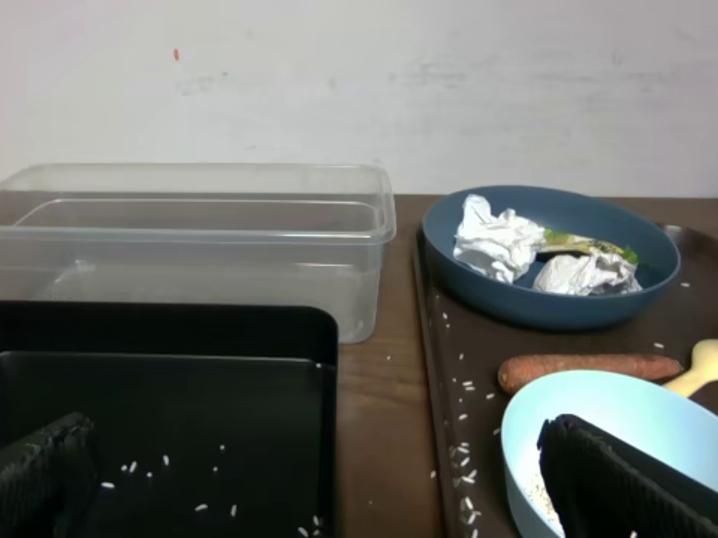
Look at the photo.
Measured from the camera, the farther of the surface at x=271, y=401 and the surface at x=669, y=392 is the surface at x=271, y=401.
The surface at x=681, y=467 is at a depth of 25.8 cm.
The surface at x=341, y=138 sits deeper in the scene than the surface at x=422, y=262, by 11.6 cm.
